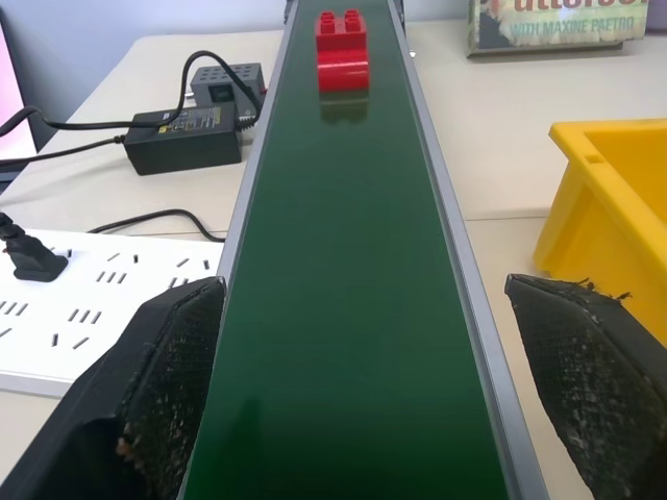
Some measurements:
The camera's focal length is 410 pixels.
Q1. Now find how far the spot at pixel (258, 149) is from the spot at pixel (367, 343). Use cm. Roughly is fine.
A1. about 14 centimeters

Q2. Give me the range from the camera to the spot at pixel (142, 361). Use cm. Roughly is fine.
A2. about 6 centimeters

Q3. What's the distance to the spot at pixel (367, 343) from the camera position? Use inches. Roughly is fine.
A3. about 5 inches

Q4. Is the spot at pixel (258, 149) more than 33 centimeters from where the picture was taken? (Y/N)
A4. N

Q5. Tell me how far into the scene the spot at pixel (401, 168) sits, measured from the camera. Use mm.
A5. about 197 millimeters

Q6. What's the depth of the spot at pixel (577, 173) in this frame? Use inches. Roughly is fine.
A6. about 7 inches

